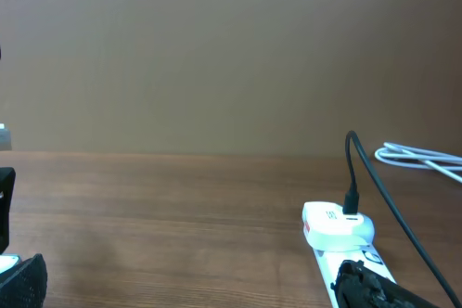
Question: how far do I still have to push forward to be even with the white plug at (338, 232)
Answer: 19.6 cm

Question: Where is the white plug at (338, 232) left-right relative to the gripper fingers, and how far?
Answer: 15.8 cm to the right

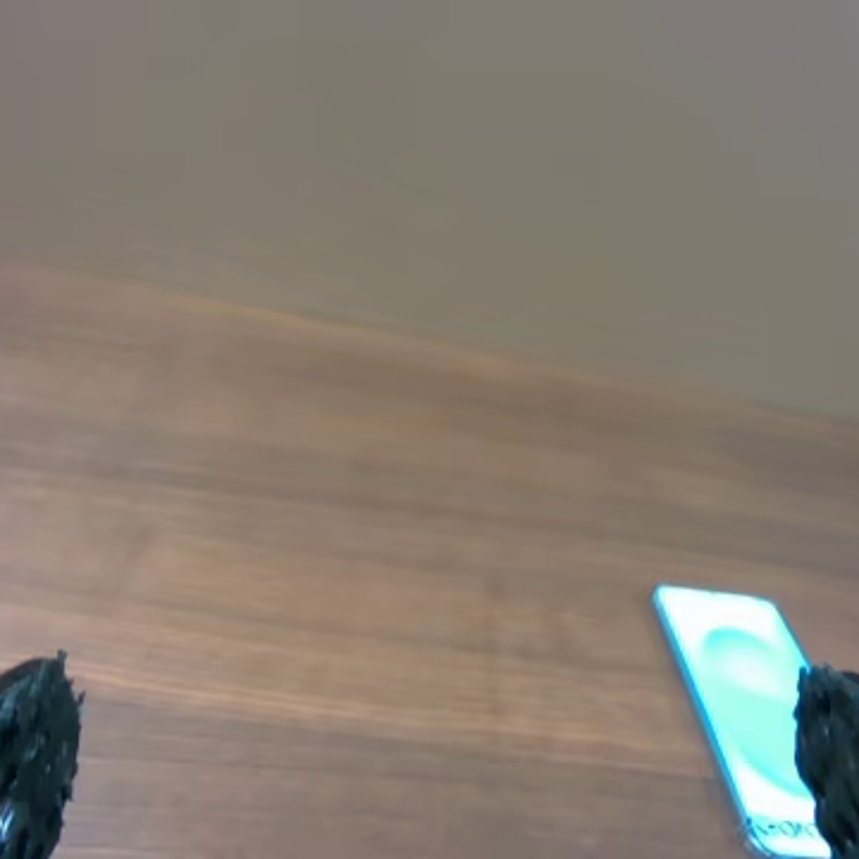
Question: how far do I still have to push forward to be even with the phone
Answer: 23.2 cm

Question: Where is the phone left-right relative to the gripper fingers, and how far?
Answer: 13.8 cm to the right

